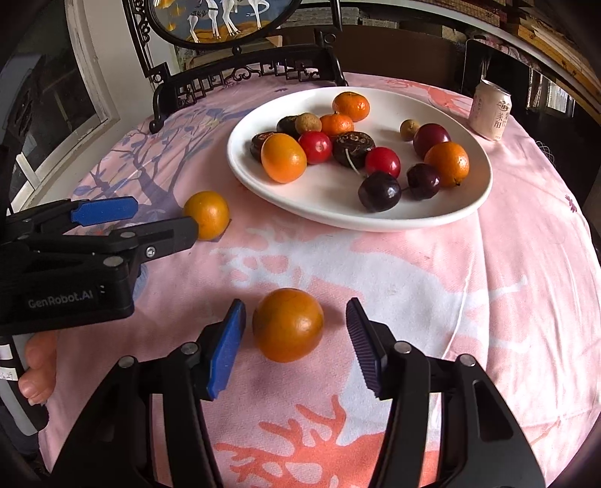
Next, the distance between the pink tablecloth at (x=432, y=285) and the spot at (x=334, y=206). Report lengths in cm. Roughly is fine.
9 cm
Say the depth of the pink tablecloth at (x=432, y=285). Report lengths in cm. Roughly is fine.
13 cm
how far away is the spot at (x=298, y=150) from the camera in this shot
Report lengths in cm. Roughly is fine.
16 cm
Given the spot at (x=188, y=112) and the spot at (x=334, y=206), return the one closer to the camera.
the spot at (x=334, y=206)
How far apart are the spot at (x=188, y=112) and the spot at (x=120, y=186) in real space, point to point? Report lengths in cm. Roughly is fine.
22 cm
Is the separation between the spot at (x=272, y=322) and the camera under 20 cm? (Y/N)
Y
Work out whether the spot at (x=233, y=282) or the spot at (x=409, y=317) is the more distant one.
the spot at (x=233, y=282)
Work out how far the spot at (x=409, y=317) is from the spot at (x=233, y=282). Report lengths in cm. Roughly is fine.
11 cm
